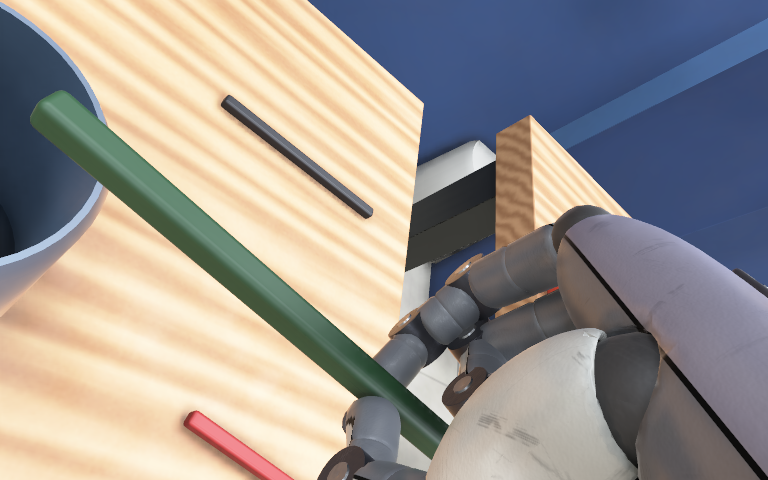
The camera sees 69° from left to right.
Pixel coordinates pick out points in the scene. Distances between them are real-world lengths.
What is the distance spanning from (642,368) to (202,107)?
324mm

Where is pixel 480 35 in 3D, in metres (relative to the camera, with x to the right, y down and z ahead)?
(0.228, -0.483, 1.327)

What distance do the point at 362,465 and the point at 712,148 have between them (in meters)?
1.336

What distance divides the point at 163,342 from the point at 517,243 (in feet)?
0.681

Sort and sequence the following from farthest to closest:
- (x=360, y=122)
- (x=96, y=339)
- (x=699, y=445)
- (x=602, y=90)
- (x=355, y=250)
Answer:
(x=602, y=90)
(x=360, y=122)
(x=355, y=250)
(x=96, y=339)
(x=699, y=445)

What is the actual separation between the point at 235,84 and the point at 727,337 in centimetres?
35.3

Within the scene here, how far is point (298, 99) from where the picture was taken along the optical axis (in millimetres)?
410

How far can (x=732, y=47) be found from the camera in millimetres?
1947

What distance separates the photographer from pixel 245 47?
39.0 centimetres

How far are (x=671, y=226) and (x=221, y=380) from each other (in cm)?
114.7

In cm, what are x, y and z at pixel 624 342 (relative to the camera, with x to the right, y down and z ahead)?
(3.3, 1.4, 7.8)

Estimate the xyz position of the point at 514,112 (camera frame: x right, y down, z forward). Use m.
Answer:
(0.349, -0.341, 1.503)

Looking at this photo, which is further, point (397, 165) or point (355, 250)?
point (397, 165)

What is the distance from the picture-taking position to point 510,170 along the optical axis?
63.5 cm

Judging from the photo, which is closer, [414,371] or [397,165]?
[414,371]

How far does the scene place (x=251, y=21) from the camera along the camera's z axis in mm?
404

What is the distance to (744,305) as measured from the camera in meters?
0.073

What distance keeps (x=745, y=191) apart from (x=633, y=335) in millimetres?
1244

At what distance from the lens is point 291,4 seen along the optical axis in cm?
44.4

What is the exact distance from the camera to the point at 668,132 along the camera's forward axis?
1.321m

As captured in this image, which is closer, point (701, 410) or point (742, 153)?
point (701, 410)

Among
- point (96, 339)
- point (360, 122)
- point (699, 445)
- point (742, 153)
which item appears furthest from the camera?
point (742, 153)

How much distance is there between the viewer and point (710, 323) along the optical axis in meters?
0.071
